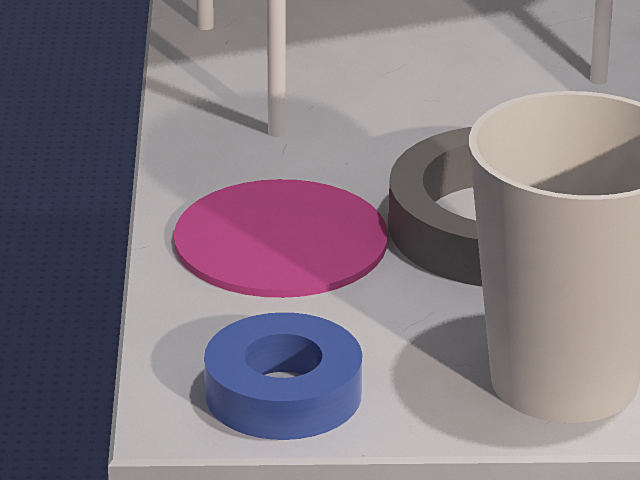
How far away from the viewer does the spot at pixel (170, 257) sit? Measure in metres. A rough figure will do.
That's 1.11 m.

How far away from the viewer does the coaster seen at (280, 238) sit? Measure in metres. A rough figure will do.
That's 1.12 m.

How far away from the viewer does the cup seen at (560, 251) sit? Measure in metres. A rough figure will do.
That's 0.95 m.

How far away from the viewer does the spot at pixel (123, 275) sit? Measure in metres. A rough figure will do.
That's 2.60 m.

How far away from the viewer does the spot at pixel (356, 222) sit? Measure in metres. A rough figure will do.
That's 1.13 m.

